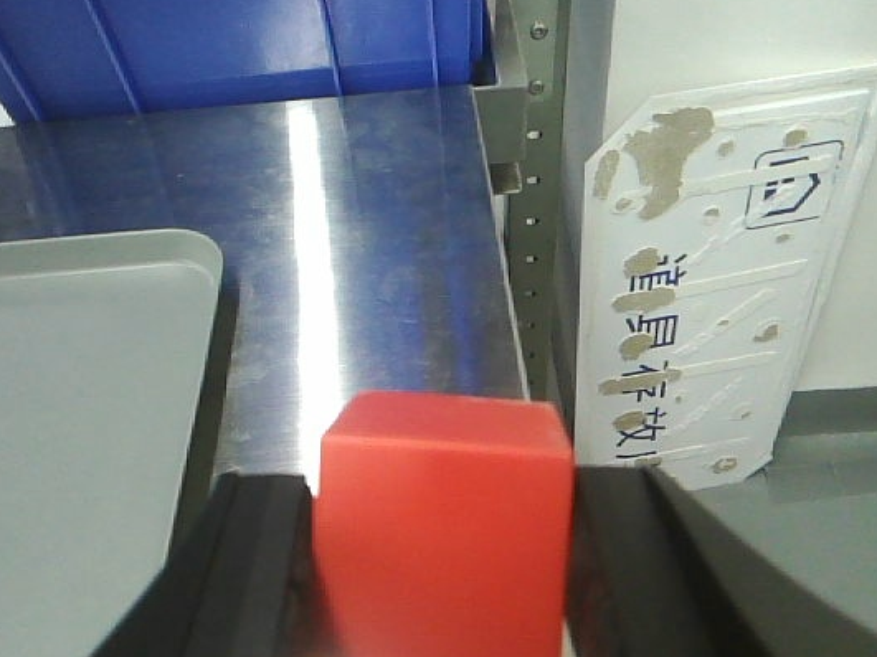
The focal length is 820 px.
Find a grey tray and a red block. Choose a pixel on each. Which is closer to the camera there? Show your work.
Grey tray: pixel (58, 349), depth ≈ 37.3 cm
Red block: pixel (446, 496), depth ≈ 9.7 cm
Depths: 9.7 < 37.3
Answer: red block
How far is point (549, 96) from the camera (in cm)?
70.0
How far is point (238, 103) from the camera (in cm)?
53.9
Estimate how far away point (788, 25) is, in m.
0.734
